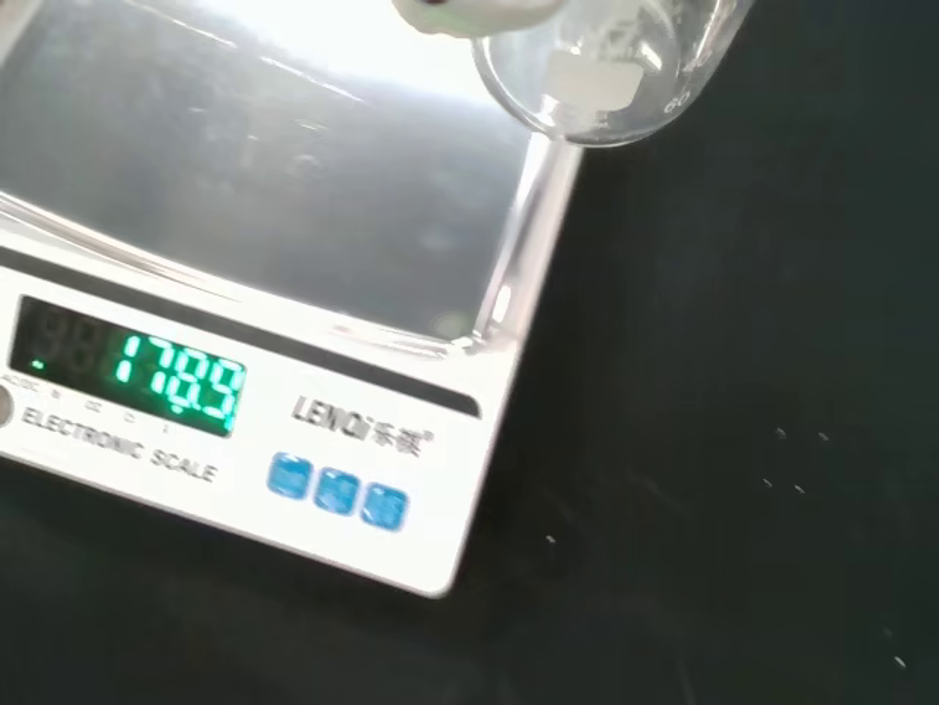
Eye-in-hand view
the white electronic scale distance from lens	27.3 cm
